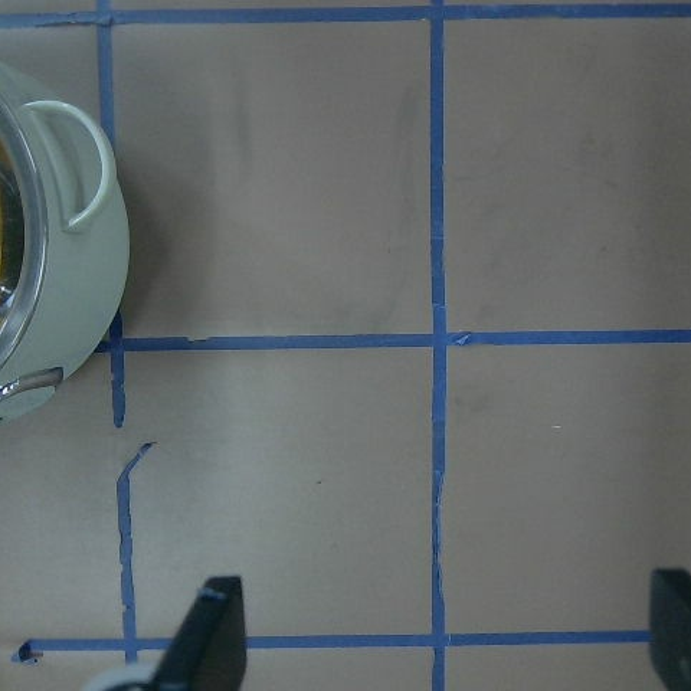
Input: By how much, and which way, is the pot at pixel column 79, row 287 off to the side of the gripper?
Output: Looks like 20.4 cm left.
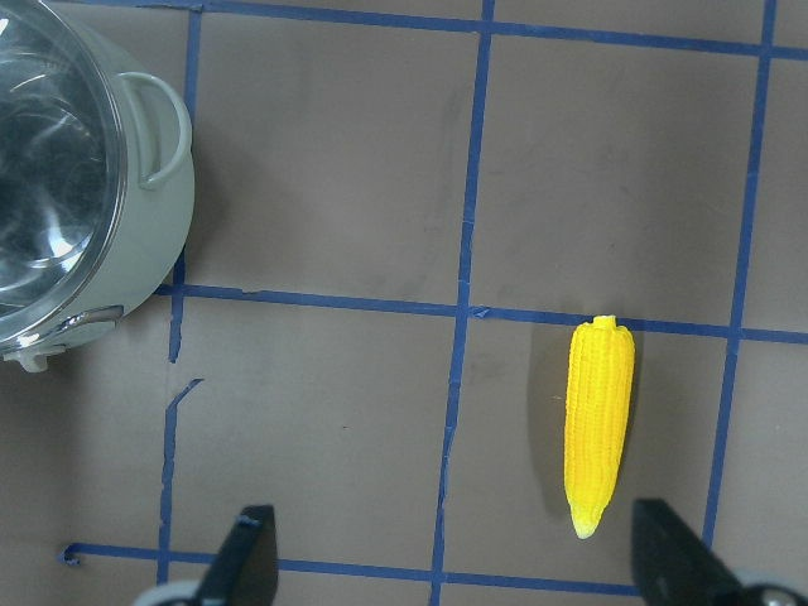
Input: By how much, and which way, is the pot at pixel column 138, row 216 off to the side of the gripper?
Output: Looks like 18.4 cm left.
